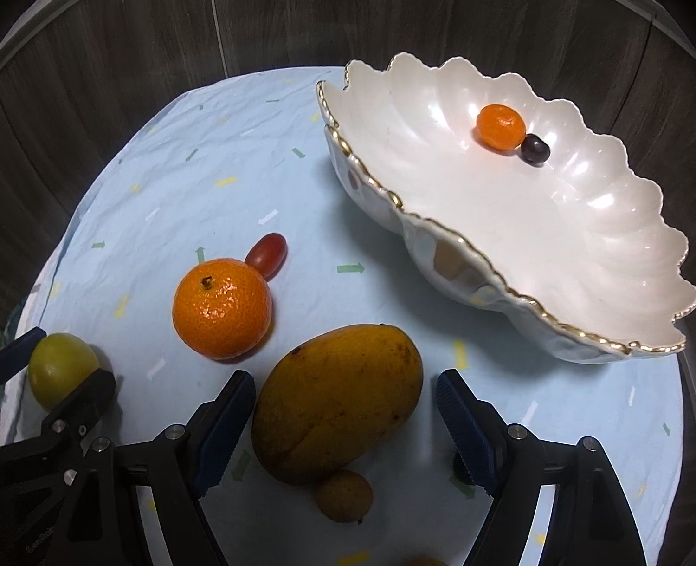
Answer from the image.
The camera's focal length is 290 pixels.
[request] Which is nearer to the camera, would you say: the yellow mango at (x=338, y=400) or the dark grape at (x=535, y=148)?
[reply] yellow mango
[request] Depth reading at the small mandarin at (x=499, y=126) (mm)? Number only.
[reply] 187
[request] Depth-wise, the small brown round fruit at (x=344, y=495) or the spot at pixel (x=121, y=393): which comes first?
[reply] small brown round fruit at (x=344, y=495)
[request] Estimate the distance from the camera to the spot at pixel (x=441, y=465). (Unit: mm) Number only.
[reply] 100
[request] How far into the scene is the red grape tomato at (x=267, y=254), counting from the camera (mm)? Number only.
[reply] 143
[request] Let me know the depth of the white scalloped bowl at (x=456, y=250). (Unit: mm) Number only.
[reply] 72
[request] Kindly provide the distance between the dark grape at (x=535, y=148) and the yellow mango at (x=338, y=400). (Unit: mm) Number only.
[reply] 254
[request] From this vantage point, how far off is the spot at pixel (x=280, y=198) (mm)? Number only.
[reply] 178
